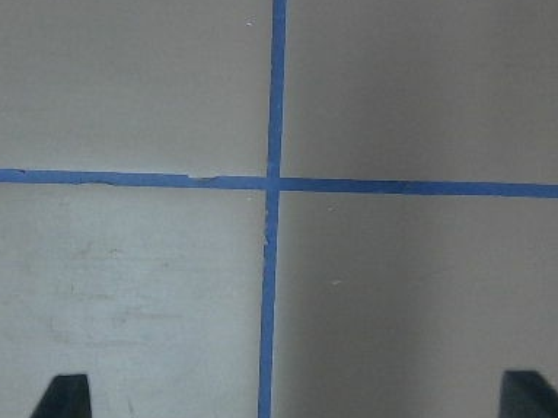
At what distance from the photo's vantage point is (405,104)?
50.9 centimetres

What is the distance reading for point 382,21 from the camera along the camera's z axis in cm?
50.2

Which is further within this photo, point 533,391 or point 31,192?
point 31,192

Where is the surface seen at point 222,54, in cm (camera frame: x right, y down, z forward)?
(-4.2, -11.4, 50.2)

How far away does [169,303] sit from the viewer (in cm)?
52.1

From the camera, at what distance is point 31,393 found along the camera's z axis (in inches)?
20.73

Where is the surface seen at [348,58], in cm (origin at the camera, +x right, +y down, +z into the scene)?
(5.1, -11.0, 50.4)

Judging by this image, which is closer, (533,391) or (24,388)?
(533,391)

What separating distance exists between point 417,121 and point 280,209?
0.120m

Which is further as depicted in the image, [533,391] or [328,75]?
[328,75]

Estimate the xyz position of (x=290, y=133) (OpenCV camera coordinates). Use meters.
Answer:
(0.008, -0.056, 0.509)

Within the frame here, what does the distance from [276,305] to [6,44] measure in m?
0.281

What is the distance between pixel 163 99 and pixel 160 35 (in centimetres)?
4.6

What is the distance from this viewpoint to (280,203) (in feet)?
1.689

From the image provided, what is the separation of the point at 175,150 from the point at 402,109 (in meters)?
0.171

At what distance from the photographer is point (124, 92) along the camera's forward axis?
50.4 centimetres

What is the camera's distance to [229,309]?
0.523 metres

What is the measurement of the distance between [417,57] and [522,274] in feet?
0.595

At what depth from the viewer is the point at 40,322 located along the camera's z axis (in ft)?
1.708

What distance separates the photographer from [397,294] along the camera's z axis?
0.524m

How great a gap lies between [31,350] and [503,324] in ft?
1.200
